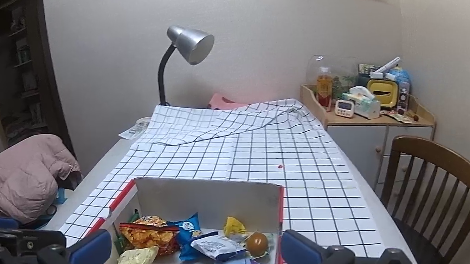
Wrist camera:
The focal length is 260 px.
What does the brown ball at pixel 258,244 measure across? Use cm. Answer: 3.7 cm
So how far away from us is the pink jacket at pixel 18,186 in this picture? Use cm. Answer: 93.4 cm
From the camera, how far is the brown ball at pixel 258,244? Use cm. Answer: 41.6 cm
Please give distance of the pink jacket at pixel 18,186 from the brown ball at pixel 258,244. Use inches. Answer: 40.0 in
